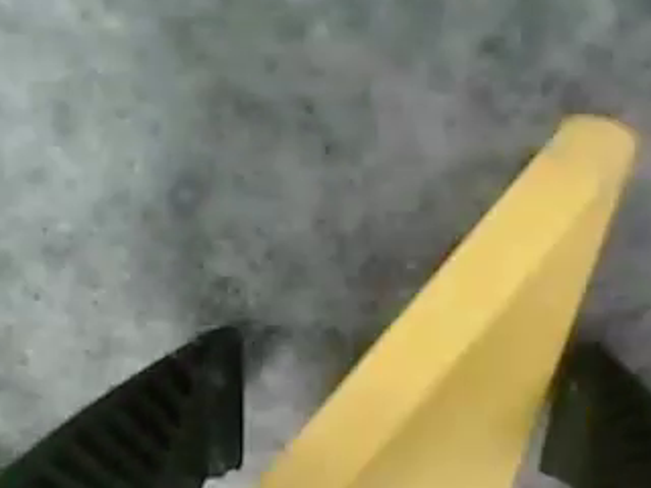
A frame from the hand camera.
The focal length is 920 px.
[INFO] camera range to the yellow triangle near (448,434): 0.103m
[INFO] straight-line distance the yellow triangle near (448,434) to point (62,232): 0.051m
[INFO] distance between point (607,196) and point (265,196): 0.038m
[INFO] distance camera to point (62,232): 0.110m
